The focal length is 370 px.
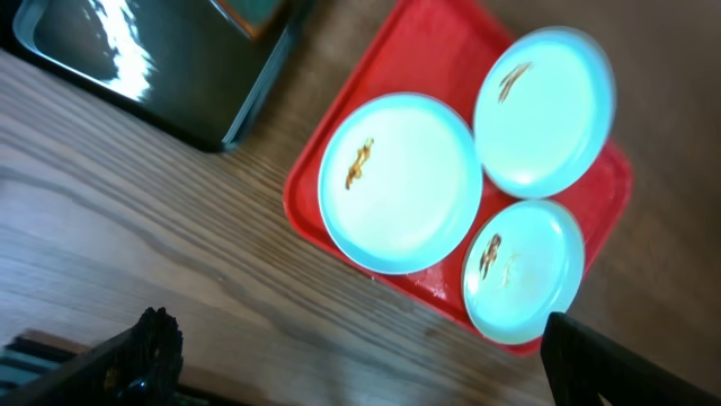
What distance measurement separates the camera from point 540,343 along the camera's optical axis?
494mm

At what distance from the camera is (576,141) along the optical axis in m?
0.444

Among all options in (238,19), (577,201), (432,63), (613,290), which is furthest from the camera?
(613,290)

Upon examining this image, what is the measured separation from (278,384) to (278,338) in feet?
0.170

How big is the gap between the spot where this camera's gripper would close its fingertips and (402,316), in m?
0.348

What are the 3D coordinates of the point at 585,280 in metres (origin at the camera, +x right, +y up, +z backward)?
(0.316, -0.107, -0.512)

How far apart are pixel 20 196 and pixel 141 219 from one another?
87 millimetres

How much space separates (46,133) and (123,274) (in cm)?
13.1

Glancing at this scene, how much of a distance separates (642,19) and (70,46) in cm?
64.6

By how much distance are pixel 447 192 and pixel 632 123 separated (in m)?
0.305

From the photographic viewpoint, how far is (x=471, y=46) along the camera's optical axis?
0.399m

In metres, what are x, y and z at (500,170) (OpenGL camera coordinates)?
(0.164, 0.040, -0.431)

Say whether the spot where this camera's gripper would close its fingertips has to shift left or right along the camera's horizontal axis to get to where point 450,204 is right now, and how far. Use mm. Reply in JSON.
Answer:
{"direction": "right", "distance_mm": 102}

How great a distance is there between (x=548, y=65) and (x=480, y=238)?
212mm

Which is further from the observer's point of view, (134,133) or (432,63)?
(432,63)

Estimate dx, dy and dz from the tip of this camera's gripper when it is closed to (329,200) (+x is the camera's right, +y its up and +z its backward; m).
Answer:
(-0.032, 0.038, -0.278)

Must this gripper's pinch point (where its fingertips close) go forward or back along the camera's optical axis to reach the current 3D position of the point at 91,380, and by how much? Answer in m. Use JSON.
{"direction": "back", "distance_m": 0.030}

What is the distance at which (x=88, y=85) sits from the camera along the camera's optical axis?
29.2cm

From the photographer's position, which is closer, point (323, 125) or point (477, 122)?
point (323, 125)

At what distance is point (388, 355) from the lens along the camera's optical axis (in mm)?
427

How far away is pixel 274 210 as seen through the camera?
359mm

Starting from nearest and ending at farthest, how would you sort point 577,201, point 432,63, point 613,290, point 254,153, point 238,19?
point 238,19, point 254,153, point 432,63, point 577,201, point 613,290

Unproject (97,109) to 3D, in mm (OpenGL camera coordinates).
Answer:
(-219, 78, -300)

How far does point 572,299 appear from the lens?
0.510 metres

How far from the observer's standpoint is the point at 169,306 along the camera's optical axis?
0.341 metres

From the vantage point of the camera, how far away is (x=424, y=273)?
1.395 feet

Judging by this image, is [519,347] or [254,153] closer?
[254,153]
